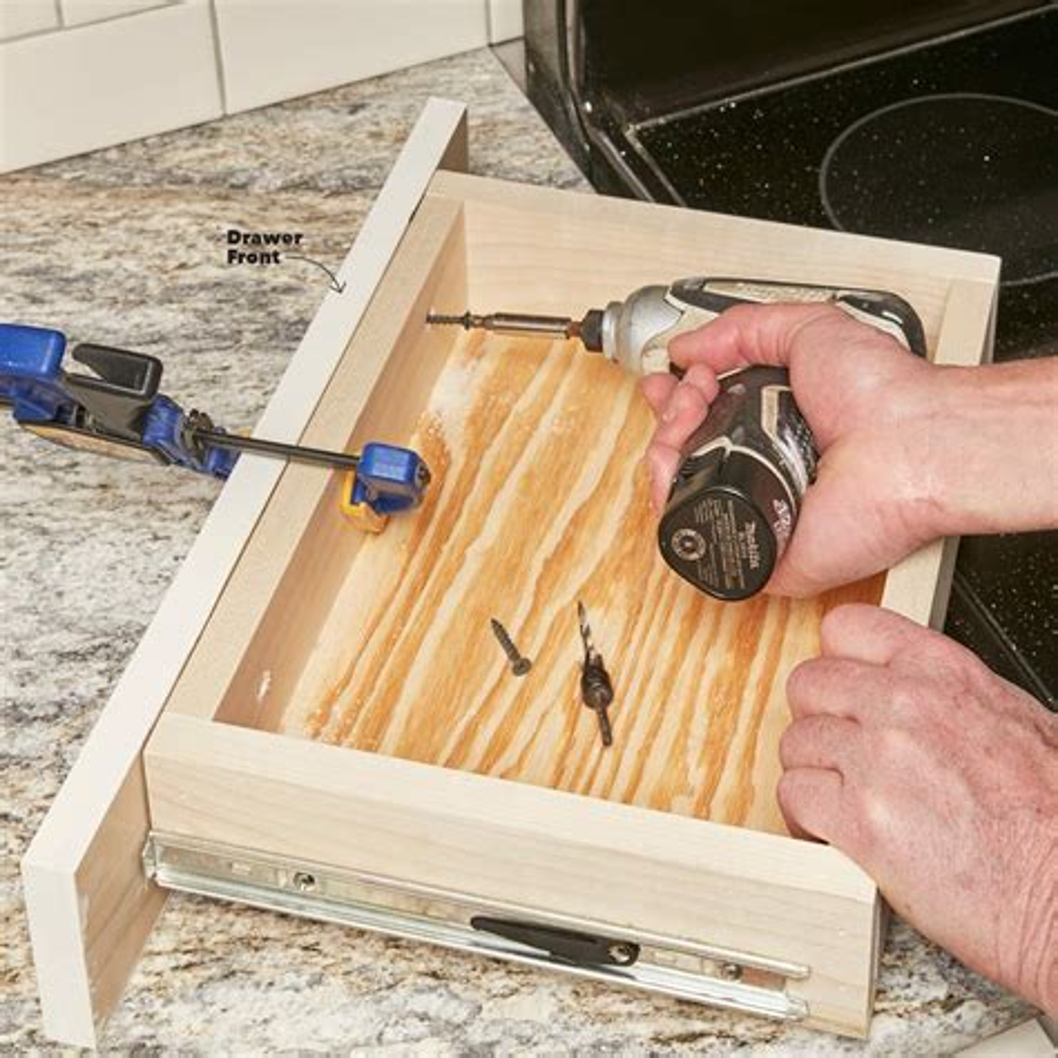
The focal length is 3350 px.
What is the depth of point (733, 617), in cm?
174.1
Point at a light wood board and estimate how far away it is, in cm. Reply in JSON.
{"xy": [110, 764], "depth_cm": 157.7}
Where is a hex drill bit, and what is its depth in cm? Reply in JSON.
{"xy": [594, 679], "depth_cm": 169.2}
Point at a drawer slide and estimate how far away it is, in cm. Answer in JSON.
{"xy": [478, 927], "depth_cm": 159.6}
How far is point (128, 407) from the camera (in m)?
1.691
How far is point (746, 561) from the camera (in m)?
1.674
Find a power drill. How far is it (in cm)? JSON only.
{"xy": [737, 425], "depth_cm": 168.9}
